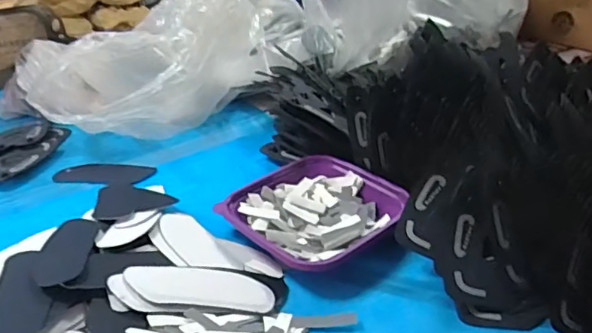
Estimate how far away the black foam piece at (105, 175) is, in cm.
78.3
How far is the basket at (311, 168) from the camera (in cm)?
64.9
